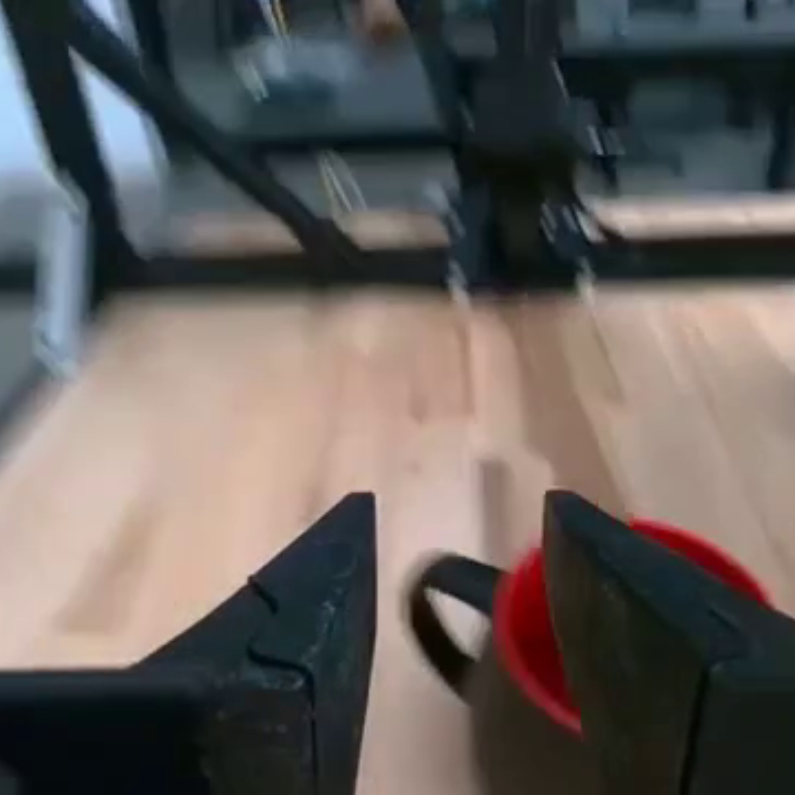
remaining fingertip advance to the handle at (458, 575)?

around 12.9 centimeters

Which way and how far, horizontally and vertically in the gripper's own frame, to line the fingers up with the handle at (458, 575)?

right by 1.3 centimeters and down by 9.7 centimeters

